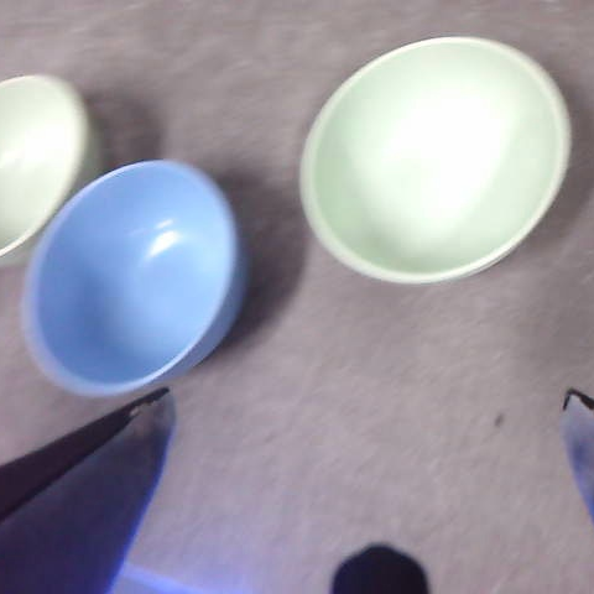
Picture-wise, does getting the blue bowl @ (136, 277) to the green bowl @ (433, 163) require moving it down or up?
Up.

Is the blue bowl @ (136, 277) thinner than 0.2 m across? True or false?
True.

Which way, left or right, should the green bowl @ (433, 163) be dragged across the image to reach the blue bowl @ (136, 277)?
Left.

